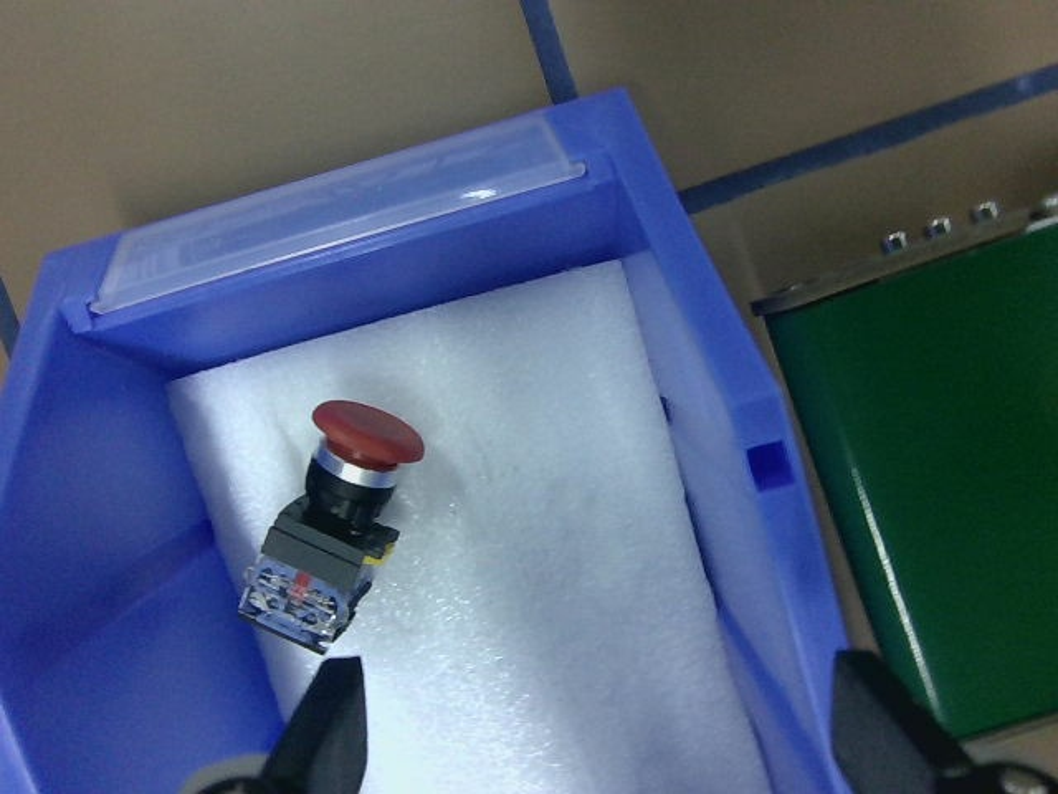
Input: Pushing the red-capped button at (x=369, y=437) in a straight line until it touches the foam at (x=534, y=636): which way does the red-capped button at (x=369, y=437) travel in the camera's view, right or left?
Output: right
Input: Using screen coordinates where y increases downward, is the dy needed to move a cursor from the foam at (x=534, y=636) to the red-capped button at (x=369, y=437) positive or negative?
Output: negative
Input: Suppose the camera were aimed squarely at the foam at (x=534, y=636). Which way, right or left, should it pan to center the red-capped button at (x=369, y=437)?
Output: left
